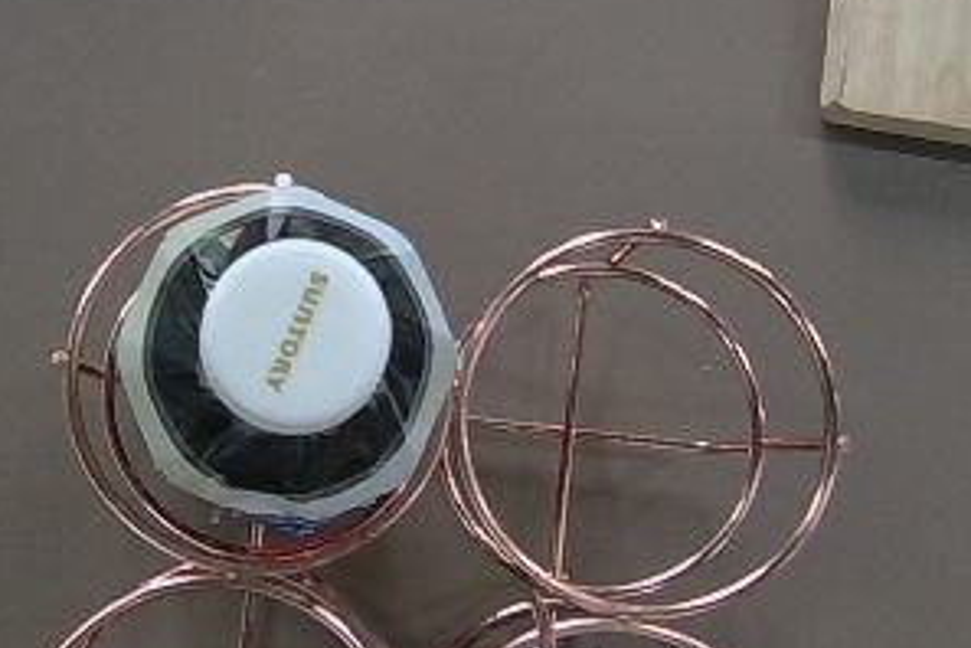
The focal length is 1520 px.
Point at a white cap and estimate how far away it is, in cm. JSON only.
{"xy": [295, 335], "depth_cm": 27.5}
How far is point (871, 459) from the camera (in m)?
0.463
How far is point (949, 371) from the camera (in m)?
0.467
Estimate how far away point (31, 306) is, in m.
0.456
